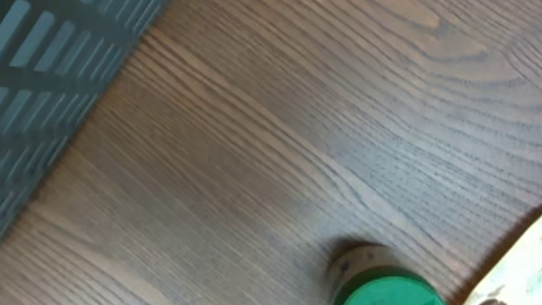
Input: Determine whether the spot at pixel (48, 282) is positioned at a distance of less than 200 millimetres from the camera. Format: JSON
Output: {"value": false}
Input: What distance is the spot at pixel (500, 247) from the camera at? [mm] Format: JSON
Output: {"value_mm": 385}
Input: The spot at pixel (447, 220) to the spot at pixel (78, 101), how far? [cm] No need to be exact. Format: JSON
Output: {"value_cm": 27}
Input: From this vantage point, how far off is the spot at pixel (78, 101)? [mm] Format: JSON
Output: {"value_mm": 306}
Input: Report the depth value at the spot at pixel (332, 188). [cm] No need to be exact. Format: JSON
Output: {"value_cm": 39}
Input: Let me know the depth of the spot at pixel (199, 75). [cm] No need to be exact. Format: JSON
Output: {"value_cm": 39}
